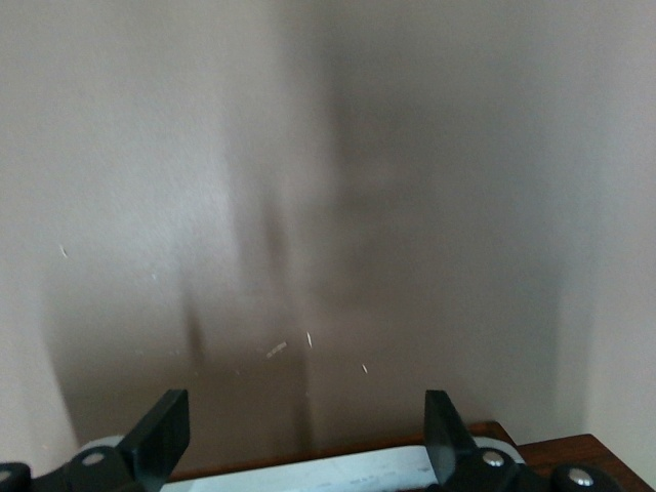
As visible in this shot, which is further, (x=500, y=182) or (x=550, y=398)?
(x=550, y=398)

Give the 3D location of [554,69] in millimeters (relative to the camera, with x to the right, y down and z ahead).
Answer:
(142, -115, 250)

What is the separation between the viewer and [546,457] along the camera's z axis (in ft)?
0.95

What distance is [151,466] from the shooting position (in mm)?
122

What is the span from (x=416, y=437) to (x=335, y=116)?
9.34 inches

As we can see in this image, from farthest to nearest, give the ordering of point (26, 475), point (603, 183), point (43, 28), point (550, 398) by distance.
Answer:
1. point (550, 398)
2. point (603, 183)
3. point (43, 28)
4. point (26, 475)

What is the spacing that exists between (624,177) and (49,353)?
0.41 meters

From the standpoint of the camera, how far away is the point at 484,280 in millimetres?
280

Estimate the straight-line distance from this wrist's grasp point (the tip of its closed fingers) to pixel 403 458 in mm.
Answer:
94

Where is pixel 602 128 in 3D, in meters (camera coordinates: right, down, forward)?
(0.181, -0.081, 0.263)

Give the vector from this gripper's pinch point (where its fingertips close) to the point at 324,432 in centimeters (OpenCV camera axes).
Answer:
(0.5, 7.3, 13.1)

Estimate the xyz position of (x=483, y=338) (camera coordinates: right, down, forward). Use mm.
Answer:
(112, 65, 291)

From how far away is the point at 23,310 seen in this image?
25.1 centimetres

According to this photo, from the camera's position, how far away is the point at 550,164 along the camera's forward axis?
0.27 m

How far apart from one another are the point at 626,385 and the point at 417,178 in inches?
9.58

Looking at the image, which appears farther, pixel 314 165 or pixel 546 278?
pixel 546 278

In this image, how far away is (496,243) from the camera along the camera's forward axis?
0.27 meters

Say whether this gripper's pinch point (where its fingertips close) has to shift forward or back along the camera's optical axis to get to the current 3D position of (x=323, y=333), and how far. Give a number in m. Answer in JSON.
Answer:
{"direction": "forward", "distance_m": 0.112}

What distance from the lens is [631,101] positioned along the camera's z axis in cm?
26.0

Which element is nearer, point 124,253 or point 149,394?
point 124,253

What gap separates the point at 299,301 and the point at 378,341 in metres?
0.06

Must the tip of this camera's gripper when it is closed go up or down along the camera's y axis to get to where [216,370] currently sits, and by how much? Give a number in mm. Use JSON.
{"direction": "down", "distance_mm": 21}

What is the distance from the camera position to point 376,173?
254mm

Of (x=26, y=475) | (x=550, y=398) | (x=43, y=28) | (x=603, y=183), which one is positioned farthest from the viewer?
(x=550, y=398)

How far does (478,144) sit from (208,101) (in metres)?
0.17

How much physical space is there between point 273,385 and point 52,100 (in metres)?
0.22

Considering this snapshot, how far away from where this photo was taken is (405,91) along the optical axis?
244mm
